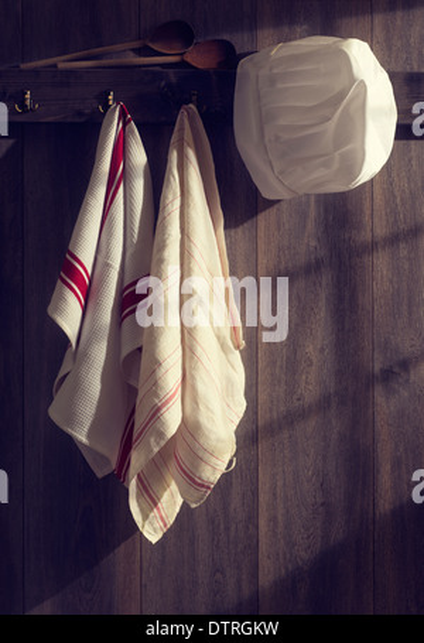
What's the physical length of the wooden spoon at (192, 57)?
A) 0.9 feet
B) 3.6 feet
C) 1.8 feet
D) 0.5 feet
A

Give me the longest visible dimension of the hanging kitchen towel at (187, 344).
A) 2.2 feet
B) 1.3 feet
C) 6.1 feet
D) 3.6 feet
A

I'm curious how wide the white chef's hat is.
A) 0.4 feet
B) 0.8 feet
B

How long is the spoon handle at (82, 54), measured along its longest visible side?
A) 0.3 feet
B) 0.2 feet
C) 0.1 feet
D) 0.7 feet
D

